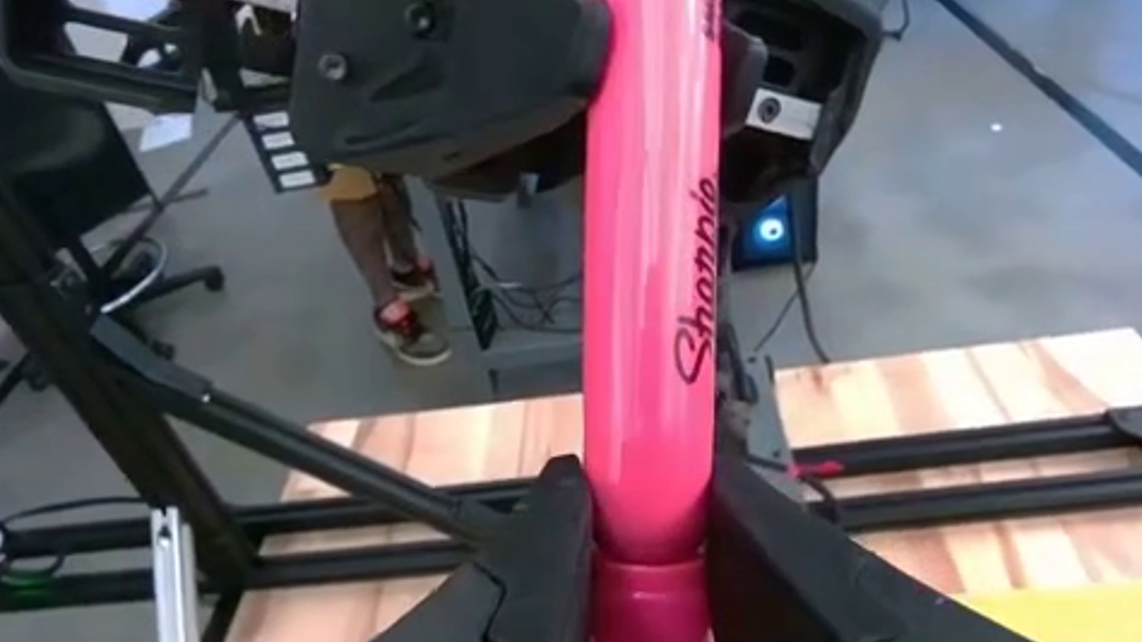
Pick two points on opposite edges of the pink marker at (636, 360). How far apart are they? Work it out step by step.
Real span ≈ 1.6 cm
Opposite edges: (586, 360), (713, 362)
Span in the image = sqrt((713 - 586)^2 + (362 - 360)^2) = 127 px
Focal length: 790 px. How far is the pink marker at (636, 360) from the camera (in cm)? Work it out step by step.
Depth = focal length * real span / span in the image = 790 * 1.6 / 127 = 10.0 cm
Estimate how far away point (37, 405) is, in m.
2.372
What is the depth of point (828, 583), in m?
0.071
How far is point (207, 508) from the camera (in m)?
0.564
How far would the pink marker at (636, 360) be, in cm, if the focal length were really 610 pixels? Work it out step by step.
Depth = focal length * real span / span in the image = 610 * 1.6 / 127 = 7.7 cm
